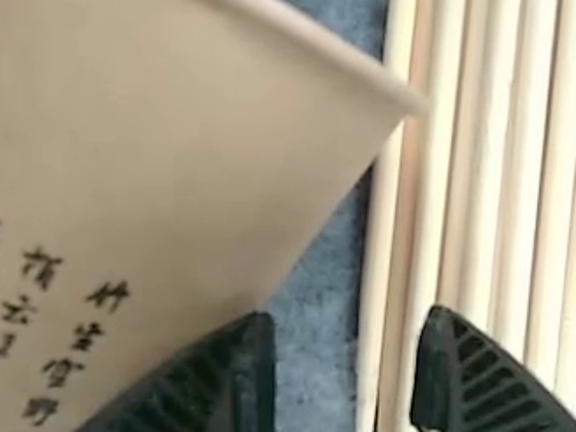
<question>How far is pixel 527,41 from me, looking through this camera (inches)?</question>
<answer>around 6.1 in</answer>
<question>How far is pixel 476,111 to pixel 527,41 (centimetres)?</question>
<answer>around 1.7 cm</answer>
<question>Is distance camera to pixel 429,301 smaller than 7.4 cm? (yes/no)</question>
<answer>no</answer>
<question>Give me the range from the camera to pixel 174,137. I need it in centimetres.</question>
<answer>around 9.6 cm</answer>
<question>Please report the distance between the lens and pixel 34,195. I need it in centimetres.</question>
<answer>around 9.9 cm</answer>
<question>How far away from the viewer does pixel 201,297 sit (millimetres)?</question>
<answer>around 112 mm</answer>
